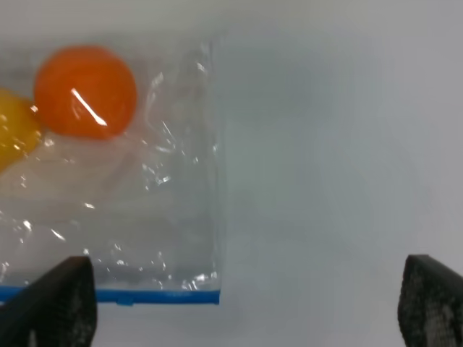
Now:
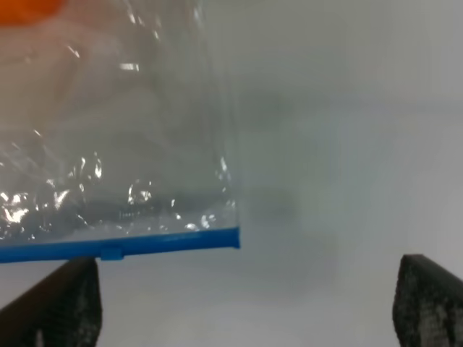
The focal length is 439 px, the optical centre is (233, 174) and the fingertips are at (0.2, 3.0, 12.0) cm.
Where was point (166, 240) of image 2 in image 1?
[166, 295]
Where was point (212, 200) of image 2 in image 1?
[203, 270]
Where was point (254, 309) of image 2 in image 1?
out of view
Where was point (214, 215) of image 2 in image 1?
[203, 279]
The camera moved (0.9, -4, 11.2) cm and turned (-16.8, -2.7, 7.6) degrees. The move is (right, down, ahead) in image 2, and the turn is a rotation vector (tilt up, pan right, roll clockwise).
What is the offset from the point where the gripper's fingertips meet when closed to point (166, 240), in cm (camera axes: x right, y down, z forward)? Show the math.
Match in image 1: (166, 295)
Lens distortion: small
Corrected for the turn = (166, 295) rotated by (16.8, 2.7, -7.6) degrees = (197, 169)
Disparity in y = 169 - 240 = -71 px
Pixels from centre = 169 - 174 = -5 px
Depth = (focal length · move down - pixels from centre · move ahead) / disparity = (439 · (-4) - (-5) · 11.2) / (-71) = (-1756 - (-56)) / (-71) = -1700 / (-71) = 23.9 cm
Right of the camera = (x - centre x) · depth / focal length = (166 - 233) · 23.9 / 439 = -3.6 cm
Down from the camera = (y - centre y) · depth / focal length = (240 - 174) · 23.9 / 439 = 3.6 cm
From the fingertips = (right, down, depth) - fingertips = (-3.6, 3.6, 23.9) - (0.2, 3.0, 12.0) = (-3.8, 0.6, 11.9) cm
Would the fingertips close on that exact spot? no
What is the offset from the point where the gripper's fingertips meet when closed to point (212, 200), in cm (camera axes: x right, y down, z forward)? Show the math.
Match in image 1: (203, 270)
Lens distortion: small
Corrected for the turn = (203, 270) rotated by (16.8, 2.7, -7.6) degrees = (228, 142)
Disparity in y = 142 - 200 = -58 px
Pixels from centre = 142 - 174 = -32 px
Depth = (focal length · move down - pixels from centre · move ahead) / disparity = (439 · (-4) - (-32) · 11.2) / (-58) = (-1756 - (-358.4)) / (-58) = -1397.6 / (-58) = 24.1 cm
Right of the camera = (x - centre x) · depth / focal length = (212 - 233) · 24.1 / 439 = -1.2 cm
Down from the camera = (y - centre y) · depth / focal length = (200 - 174) · 24.1 / 439 = 1.4 cm
From the fingertips = (right, down, depth) - fingertips = (-1.2, 1.4, 24.1) - (0.2, 3.0, 12.0) = (-1.4, -1.6, 12.1) cm
Would the fingertips close on that exact spot? no
